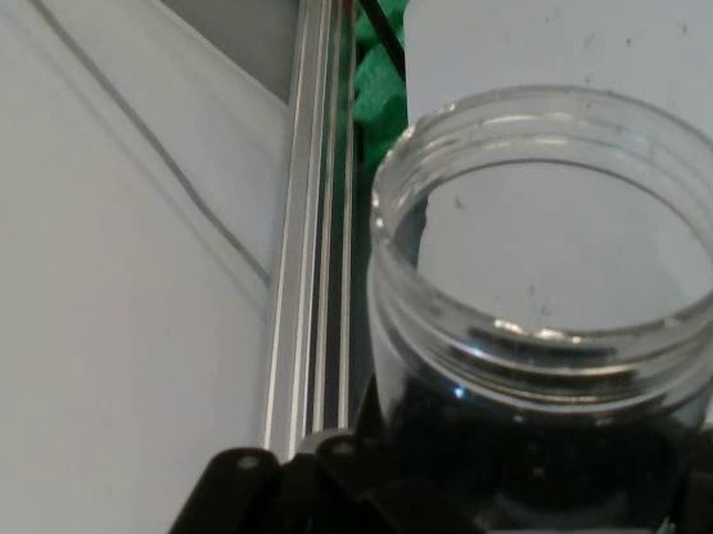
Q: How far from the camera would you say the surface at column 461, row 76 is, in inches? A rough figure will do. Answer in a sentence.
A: The surface at column 461, row 76 is at a depth of 26 inches.
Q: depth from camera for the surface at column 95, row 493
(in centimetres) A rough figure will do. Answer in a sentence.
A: Looking through the camera, the surface at column 95, row 493 is about 55 centimetres away.
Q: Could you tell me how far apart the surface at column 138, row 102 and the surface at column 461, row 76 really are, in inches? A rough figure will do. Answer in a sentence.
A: The actual distance between the surface at column 138, row 102 and the surface at column 461, row 76 is close to 12 inches.
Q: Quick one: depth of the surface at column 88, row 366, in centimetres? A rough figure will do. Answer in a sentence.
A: The camera sees the surface at column 88, row 366 at a depth of 58 centimetres.
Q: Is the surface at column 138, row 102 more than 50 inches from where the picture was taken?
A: no
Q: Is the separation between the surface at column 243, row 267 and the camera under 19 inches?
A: no
